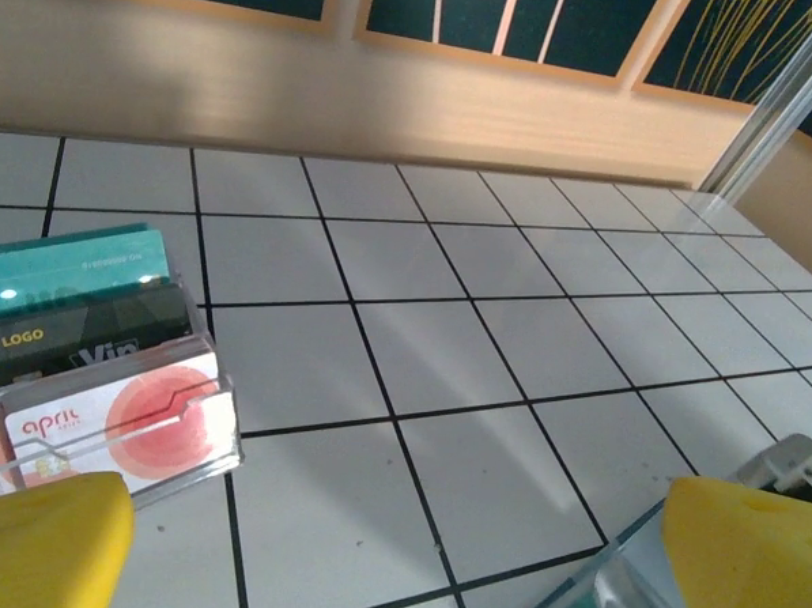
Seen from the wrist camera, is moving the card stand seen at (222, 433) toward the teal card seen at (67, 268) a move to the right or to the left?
Left
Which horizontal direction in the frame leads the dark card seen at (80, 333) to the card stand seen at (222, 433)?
Right
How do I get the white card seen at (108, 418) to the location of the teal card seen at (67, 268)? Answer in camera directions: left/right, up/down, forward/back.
3.1 cm to the left; 6.7 cm up; 2.1 cm forward
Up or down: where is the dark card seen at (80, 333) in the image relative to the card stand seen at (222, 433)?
Up
